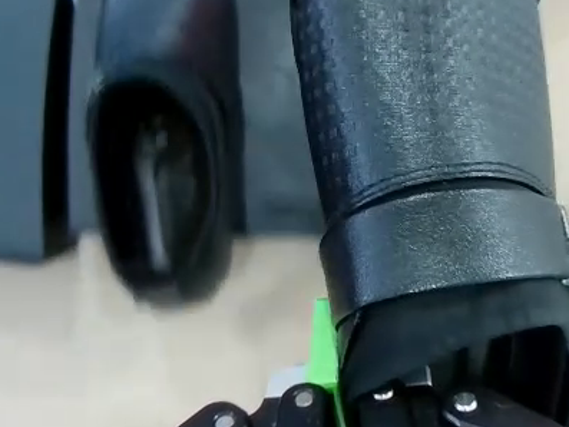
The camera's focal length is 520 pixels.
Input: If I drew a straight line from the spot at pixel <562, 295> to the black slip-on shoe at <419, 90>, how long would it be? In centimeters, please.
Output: 5.9 centimeters.
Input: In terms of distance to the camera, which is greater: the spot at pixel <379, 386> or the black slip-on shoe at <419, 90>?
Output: The black slip-on shoe at <419, 90>.
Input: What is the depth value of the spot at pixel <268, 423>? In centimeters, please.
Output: 10.7 centimeters.
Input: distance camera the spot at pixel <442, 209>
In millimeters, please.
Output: 101 millimeters.
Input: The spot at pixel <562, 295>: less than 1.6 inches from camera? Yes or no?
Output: No.
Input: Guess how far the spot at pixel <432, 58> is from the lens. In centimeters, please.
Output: 12.3 centimeters.
